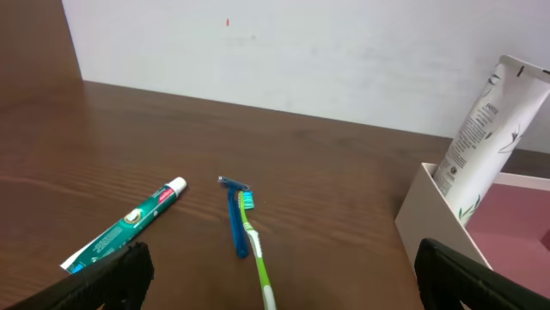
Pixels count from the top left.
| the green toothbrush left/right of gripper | left |
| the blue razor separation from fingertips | 9.4 inches |
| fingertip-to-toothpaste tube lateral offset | 6.0 inches to the left |
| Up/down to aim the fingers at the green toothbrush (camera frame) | down |
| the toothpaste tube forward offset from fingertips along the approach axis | 6.1 inches |
